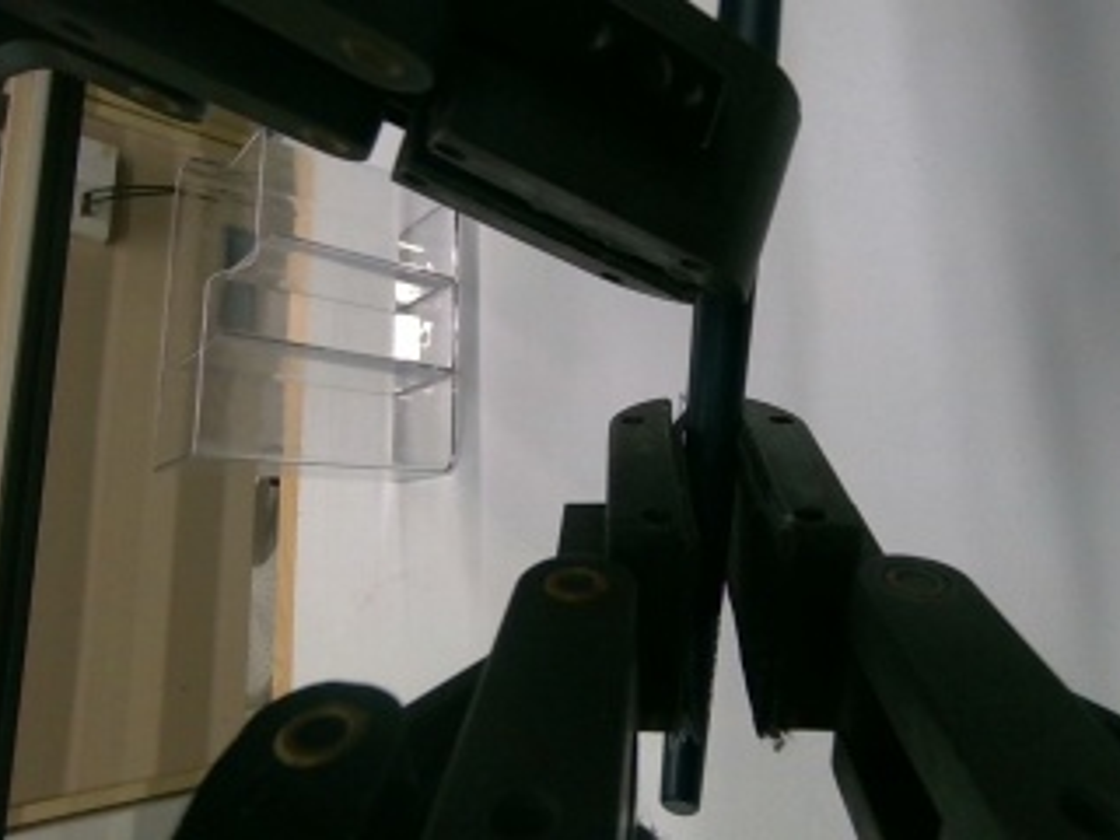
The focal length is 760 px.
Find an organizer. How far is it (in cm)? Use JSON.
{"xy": [313, 299], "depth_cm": 28.8}
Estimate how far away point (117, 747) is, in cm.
118.9
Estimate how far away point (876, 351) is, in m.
0.182
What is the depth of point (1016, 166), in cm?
16.2
